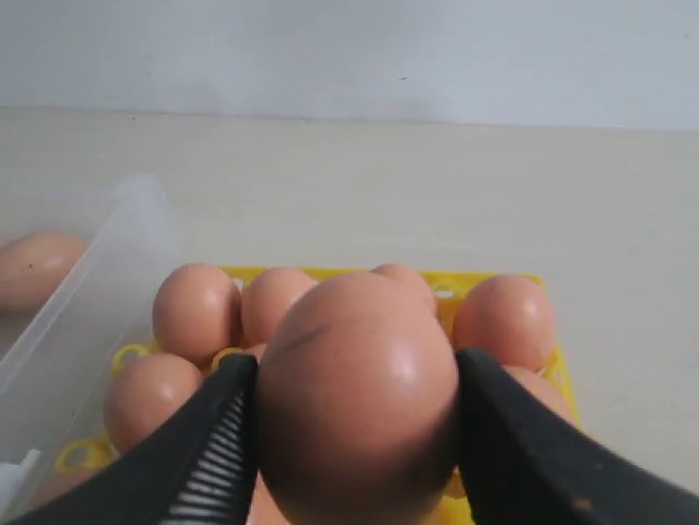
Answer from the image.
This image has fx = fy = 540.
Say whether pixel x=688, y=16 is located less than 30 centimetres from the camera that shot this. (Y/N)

N

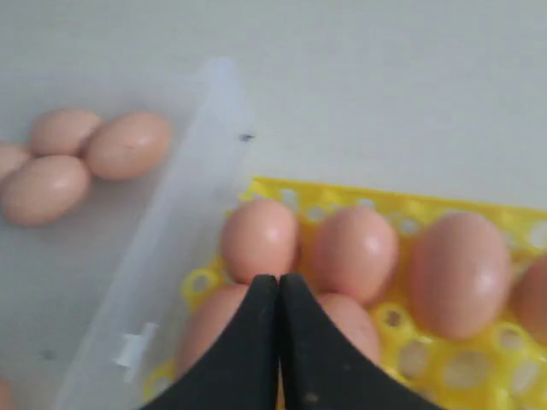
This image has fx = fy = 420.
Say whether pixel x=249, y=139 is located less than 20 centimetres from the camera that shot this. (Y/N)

N

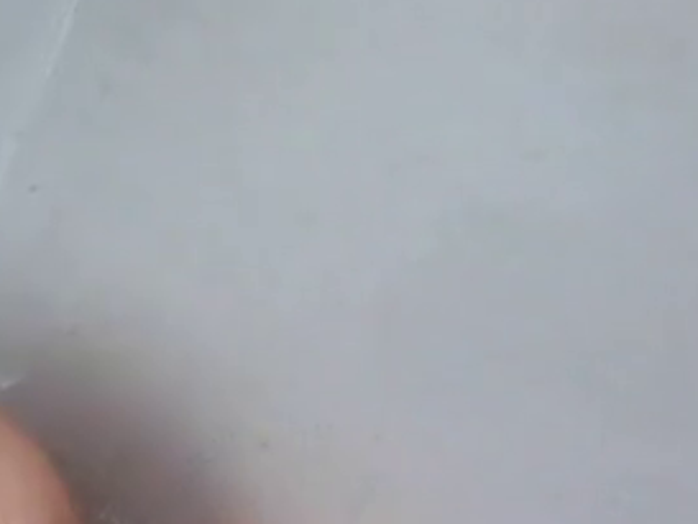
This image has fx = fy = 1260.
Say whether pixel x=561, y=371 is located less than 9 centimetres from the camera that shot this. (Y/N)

N

